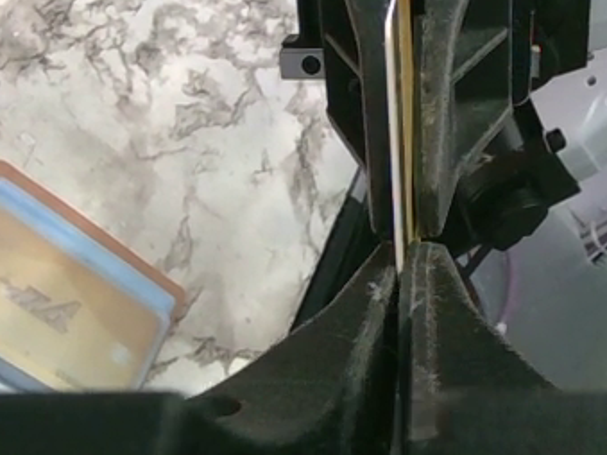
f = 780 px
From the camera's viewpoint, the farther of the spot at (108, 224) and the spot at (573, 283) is the spot at (573, 283).
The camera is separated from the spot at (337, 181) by 22 in.
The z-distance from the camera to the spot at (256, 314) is 17 in.
